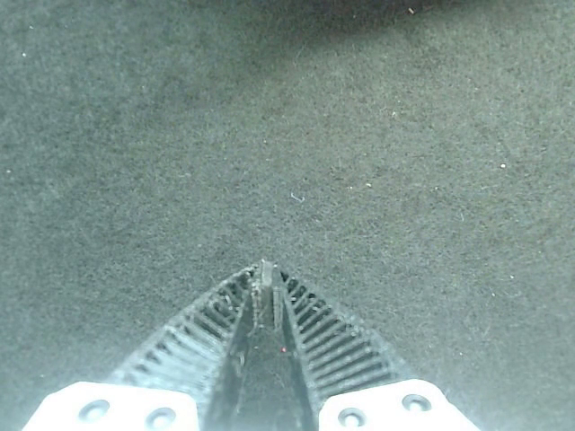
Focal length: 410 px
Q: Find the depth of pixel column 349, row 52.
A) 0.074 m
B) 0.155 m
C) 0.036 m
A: B
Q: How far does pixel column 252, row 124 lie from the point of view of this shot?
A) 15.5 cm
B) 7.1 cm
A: A
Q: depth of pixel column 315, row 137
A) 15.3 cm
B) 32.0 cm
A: A
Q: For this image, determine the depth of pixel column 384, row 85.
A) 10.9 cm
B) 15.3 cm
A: B
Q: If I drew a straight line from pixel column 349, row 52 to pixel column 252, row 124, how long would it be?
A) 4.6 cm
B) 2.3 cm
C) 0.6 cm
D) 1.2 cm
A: A
